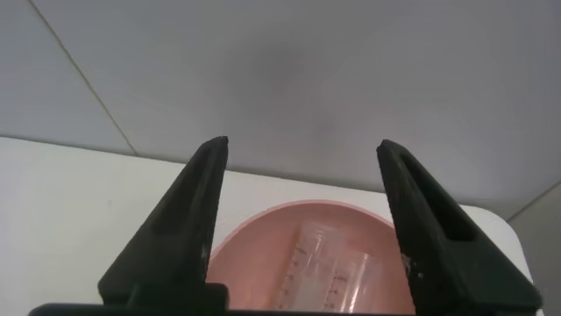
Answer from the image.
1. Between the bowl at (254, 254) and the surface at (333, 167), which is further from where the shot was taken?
The surface at (333, 167).
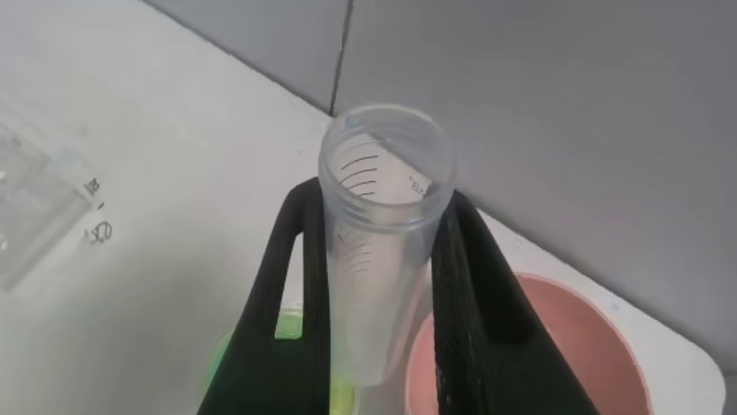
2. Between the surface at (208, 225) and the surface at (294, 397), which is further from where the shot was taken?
The surface at (208, 225).
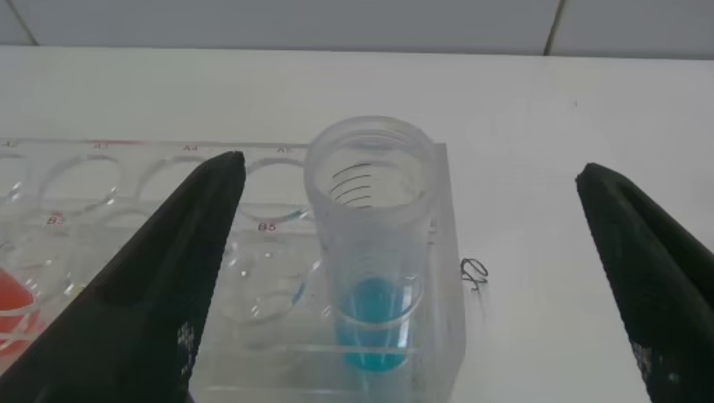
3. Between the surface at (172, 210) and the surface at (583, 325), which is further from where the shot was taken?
The surface at (583, 325).
